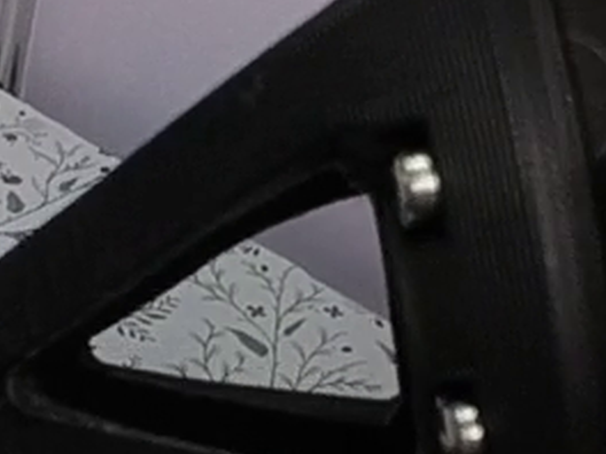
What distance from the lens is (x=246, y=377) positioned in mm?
485

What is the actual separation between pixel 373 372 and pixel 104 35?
0.417 metres

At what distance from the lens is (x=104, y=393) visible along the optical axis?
9.2cm

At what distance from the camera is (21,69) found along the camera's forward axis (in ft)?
2.568

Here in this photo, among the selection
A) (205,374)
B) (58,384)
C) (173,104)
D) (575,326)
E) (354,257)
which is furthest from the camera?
(173,104)

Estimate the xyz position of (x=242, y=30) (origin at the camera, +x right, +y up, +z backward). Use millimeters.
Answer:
(-51, 166, -648)

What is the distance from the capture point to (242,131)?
65mm

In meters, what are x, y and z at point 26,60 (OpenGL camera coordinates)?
(-0.290, 0.178, -0.780)

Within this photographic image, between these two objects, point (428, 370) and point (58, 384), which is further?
point (58, 384)

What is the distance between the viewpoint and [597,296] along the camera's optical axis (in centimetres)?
5.5

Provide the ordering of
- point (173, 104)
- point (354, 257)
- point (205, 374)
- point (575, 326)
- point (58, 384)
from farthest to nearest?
point (173, 104) > point (354, 257) > point (205, 374) > point (58, 384) > point (575, 326)

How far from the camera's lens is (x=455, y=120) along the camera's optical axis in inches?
2.29

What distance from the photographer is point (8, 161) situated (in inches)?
24.32

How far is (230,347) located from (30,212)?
19.3 cm

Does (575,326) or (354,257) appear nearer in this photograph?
(575,326)

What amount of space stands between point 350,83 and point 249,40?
0.605 m

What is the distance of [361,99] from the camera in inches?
2.40

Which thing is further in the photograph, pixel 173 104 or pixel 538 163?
pixel 173 104

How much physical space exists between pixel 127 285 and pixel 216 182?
0.044 ft

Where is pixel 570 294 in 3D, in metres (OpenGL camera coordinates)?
(0.020, -0.005, -0.055)

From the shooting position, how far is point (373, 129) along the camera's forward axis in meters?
0.061
